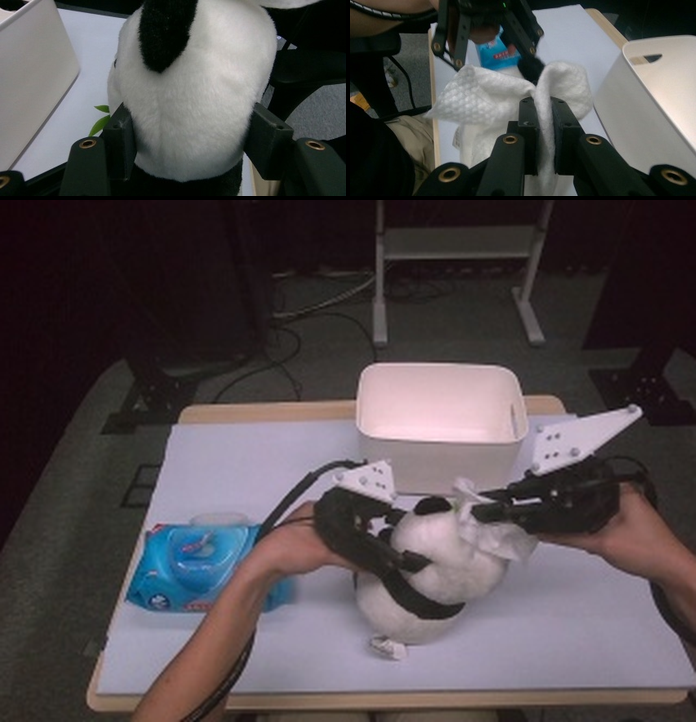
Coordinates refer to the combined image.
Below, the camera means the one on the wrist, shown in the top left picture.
Where along the depth axis is the green leaf at 99,122, counting from the camera? Answer: The green leaf at 99,122 sits about 10.7in away.
How far back from the lens is point 54,175? Answer: Roughly 2.6in from the viewpoint.
Checking: how far is point 211,81 from my camera right now? Answer: 2.8in from the camera.
